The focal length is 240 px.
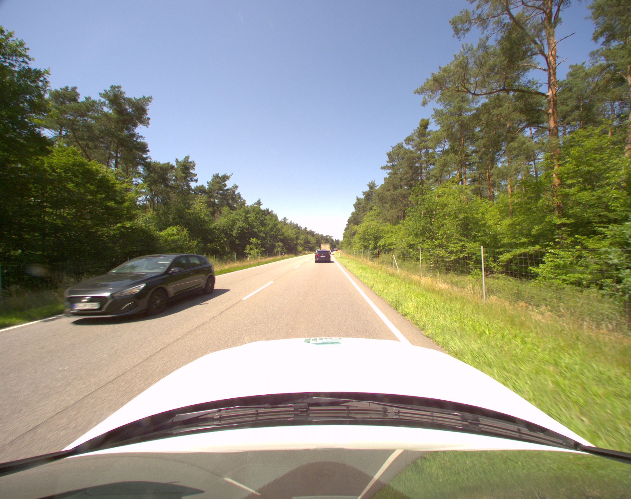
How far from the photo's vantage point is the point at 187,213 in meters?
32.6

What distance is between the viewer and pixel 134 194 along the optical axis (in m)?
22.9

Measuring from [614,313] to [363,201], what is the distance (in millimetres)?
67585

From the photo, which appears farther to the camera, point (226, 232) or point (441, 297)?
point (226, 232)

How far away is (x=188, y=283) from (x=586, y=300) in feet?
38.7

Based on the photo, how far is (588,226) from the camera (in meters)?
10.7

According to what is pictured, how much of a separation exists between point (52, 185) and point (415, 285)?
64.8 feet

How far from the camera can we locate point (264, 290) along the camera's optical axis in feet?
28.9

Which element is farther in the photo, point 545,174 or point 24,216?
point 24,216

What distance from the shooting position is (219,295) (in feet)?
26.3

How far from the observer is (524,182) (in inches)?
568

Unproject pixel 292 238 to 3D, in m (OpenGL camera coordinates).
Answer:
(-7.84, 2.57, -67.26)

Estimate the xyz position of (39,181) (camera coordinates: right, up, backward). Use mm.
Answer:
(-15810, 3710, -13304)

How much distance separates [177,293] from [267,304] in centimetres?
262

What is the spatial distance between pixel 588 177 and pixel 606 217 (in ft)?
10.8

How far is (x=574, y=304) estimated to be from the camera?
22.5 ft

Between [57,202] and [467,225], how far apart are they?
28698mm

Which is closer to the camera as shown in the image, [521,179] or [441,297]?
[441,297]

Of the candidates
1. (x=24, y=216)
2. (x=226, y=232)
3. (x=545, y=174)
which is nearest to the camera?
(x=545, y=174)

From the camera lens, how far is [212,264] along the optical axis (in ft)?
29.1

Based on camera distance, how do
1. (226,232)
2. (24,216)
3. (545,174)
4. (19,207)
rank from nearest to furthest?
1. (545,174)
2. (19,207)
3. (24,216)
4. (226,232)

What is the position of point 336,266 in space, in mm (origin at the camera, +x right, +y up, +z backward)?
(1488, -1598, -20851)

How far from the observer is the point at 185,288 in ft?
23.0
